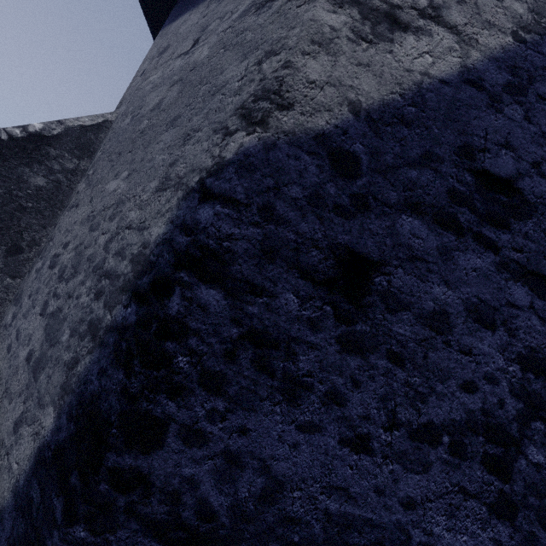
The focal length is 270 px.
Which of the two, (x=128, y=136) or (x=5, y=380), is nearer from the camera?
(x=5, y=380)

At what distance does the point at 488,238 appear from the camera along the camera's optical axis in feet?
5.47

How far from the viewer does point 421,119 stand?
5.69 feet

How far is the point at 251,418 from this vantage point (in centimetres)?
144

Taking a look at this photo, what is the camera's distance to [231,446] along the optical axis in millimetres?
1412

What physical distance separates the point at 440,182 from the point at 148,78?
3.68 m

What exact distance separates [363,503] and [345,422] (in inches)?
16.1

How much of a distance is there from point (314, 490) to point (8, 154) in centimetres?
457

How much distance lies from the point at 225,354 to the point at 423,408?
3.72 feet

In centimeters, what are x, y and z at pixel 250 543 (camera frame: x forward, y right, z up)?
(136, -11, -135)

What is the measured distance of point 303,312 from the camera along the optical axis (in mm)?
1525

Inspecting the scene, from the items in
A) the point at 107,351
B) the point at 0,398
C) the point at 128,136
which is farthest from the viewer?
the point at 128,136

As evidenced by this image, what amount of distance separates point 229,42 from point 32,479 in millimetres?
3481

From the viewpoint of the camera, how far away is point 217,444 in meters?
1.41

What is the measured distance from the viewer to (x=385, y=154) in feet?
5.53

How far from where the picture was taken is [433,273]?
5.29ft

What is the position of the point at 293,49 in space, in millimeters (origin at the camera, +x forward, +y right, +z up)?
(1734, 133, 1423)

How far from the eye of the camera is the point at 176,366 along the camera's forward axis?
1439 millimetres

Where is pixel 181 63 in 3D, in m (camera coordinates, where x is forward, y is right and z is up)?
(2.91, -0.98, 2.23)

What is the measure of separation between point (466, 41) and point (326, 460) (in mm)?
2767

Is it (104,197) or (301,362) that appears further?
(104,197)

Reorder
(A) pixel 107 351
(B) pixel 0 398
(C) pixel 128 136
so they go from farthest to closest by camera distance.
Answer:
(C) pixel 128 136 > (B) pixel 0 398 > (A) pixel 107 351

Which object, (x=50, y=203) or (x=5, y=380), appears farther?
(x=50, y=203)
